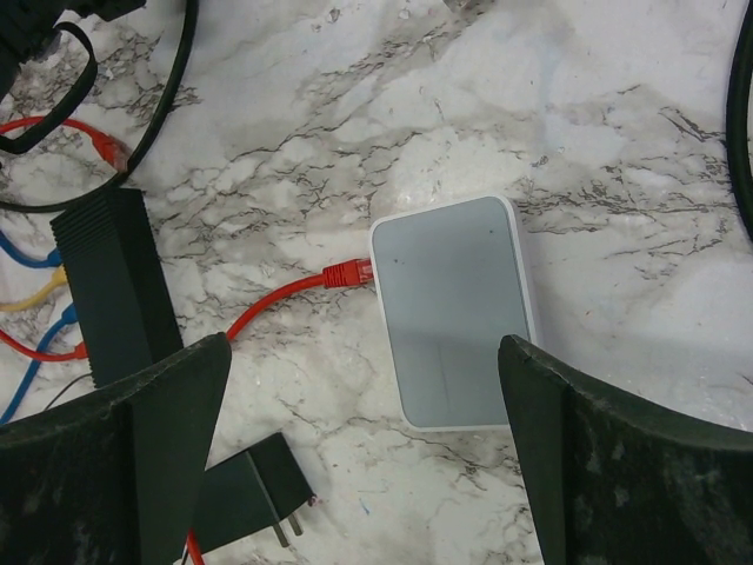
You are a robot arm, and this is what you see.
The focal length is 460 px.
How far do the fingertips need to slide left or right to match up with the small black adapter block seen at <254, 489>?
My estimate is 64 mm to the left.
